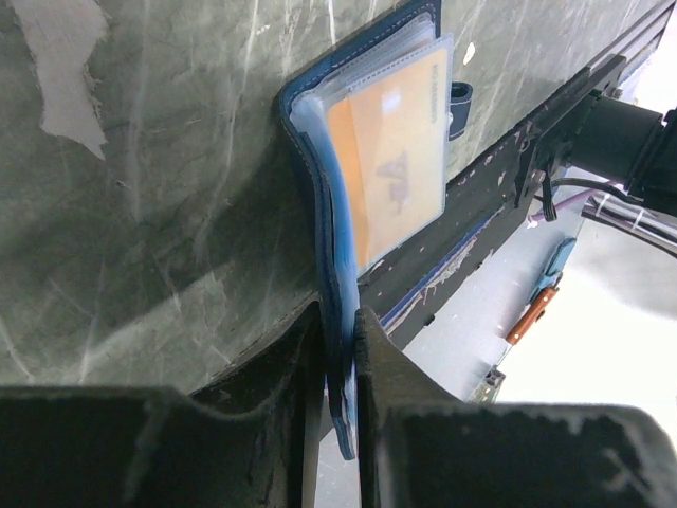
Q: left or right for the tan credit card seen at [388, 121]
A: Easy: right.
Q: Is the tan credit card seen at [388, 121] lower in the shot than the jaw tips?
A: No.
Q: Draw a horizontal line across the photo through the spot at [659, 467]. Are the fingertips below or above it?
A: The fingertips appear above the spot at [659, 467] in the photo.
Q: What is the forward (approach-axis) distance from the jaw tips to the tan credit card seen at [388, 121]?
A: Around 0.072 meters to go.
